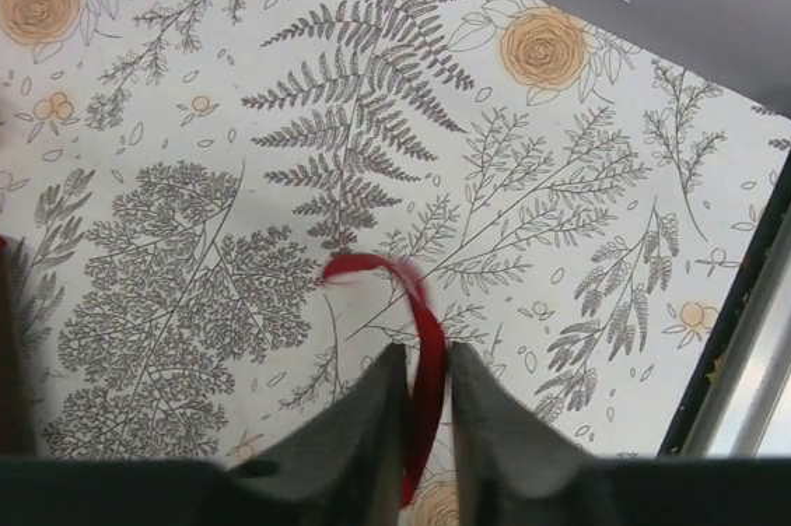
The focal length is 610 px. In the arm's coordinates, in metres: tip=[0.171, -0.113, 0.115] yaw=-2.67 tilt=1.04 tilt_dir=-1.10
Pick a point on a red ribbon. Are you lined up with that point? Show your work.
Red ribbon: at (349, 263)
Spot straight below the gripper: (428, 368)
Gap right in the picture ≈ -0.034 m
Gap up in the picture ≈ 0.045 m
Picture right, in the arm's axes = (cos(yaw), sin(yaw)) = (cos(-2.67), sin(-2.67)) = (-0.891, -0.454)
Picture up, in the arm's axes = (-sin(yaw), cos(yaw)) = (0.454, -0.891)
Move = gap right × picture right + gap up × picture up = -0.034 × (-0.891, -0.454) + 0.045 × (0.454, -0.891) = (0.051, -0.025) m
Goal = tip + move = (0.171, -0.113) + (0.051, -0.025) = (0.222, -0.138) m
Distance to move = √(0.051² + (-0.025)²) = 0.057 m
Lined up (within 0.02 m)? 0.057 ≥ 0.02, so no
